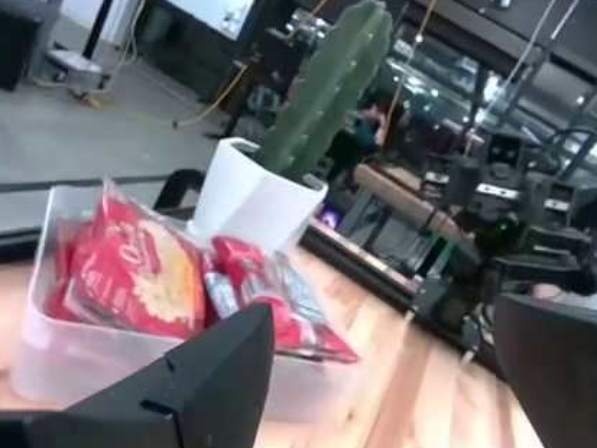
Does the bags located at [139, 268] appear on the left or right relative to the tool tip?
left

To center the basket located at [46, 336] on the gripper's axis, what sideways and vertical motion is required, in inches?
left 6.9, down 3.4

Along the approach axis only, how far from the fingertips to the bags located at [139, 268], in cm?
20.9

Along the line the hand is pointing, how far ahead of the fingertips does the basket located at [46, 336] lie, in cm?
12.9

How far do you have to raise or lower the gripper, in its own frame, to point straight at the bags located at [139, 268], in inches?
down 3.1

